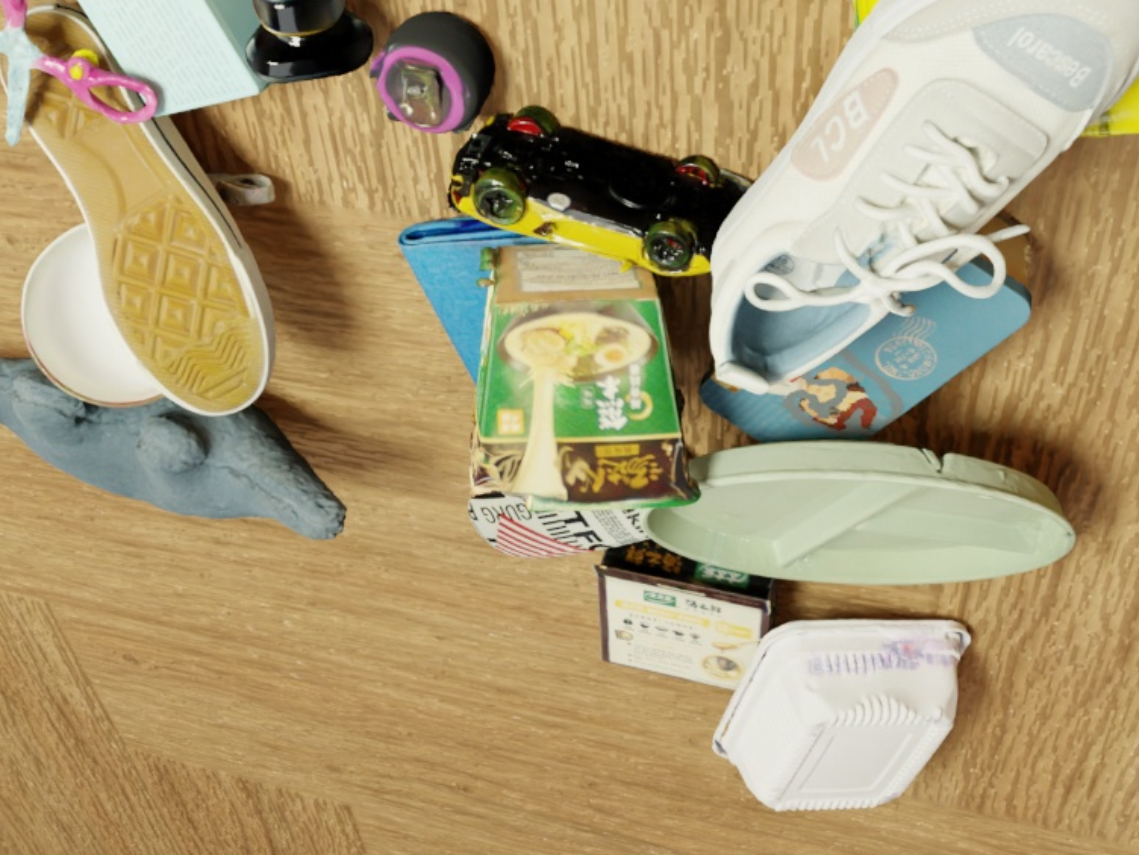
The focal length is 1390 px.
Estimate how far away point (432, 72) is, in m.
0.665
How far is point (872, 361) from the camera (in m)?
0.658
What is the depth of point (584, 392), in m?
0.645
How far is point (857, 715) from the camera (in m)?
0.870
